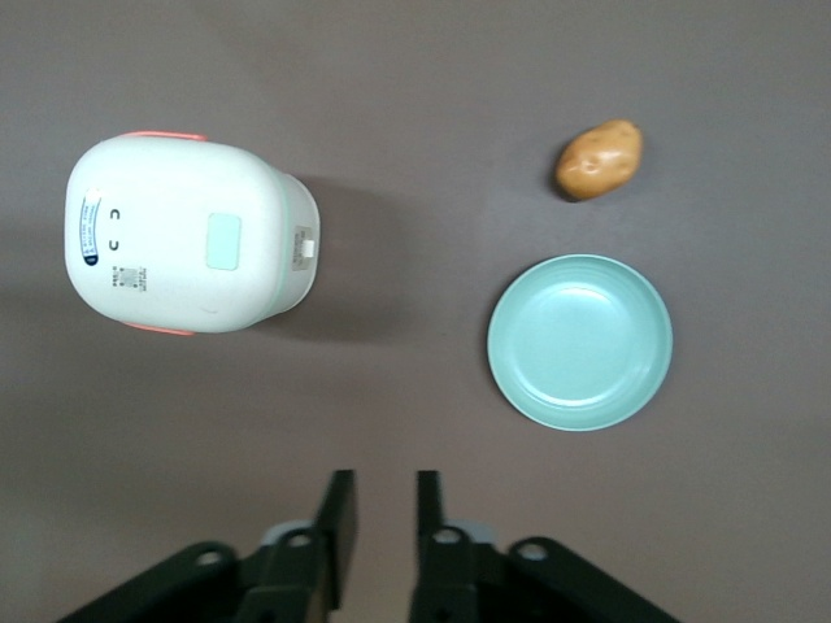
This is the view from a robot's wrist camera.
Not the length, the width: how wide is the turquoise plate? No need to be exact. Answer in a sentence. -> In reality, the turquoise plate is 198 millimeters wide.
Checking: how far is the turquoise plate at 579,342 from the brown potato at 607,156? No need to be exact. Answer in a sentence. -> The distance from the turquoise plate at 579,342 to the brown potato at 607,156 is 201 millimeters.
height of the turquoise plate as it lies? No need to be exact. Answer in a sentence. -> The turquoise plate rises 21 millimeters from the work surface.
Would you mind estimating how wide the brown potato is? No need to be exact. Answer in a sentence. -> Edge to edge, the brown potato spans 62 millimeters.
